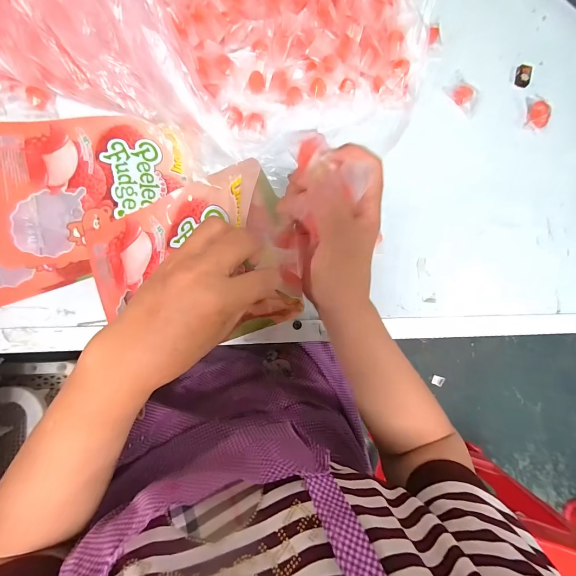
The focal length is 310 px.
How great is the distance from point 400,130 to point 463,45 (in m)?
0.155

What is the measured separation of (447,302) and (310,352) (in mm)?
182

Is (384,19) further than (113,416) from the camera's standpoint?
Yes

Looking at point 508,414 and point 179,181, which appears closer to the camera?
point 179,181

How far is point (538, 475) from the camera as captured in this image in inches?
42.52

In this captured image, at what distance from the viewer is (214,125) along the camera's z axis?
33.2 cm

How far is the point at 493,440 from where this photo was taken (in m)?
1.080

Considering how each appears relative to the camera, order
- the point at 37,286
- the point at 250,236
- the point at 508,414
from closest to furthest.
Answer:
the point at 250,236 < the point at 37,286 < the point at 508,414

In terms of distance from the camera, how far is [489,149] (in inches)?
15.91

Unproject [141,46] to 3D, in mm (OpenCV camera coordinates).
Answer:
(-136, -224, 292)

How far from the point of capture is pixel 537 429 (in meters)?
1.100

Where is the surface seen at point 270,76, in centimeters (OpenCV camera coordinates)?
(-2.0, -25.3, 37.6)

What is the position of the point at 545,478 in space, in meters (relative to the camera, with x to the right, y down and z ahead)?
(0.887, 0.656, 1.082)

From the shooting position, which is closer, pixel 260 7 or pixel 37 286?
pixel 37 286

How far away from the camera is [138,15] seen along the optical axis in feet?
0.914

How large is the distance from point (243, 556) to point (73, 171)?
385mm

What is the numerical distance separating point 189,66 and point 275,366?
357 mm

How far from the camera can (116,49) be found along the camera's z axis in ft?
0.908

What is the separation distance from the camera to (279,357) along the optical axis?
430mm

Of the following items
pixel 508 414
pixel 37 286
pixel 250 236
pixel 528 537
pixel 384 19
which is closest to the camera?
pixel 250 236

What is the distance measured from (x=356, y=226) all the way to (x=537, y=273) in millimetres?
334

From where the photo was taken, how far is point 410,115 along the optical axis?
0.394 m

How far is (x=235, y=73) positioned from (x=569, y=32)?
48.1 centimetres
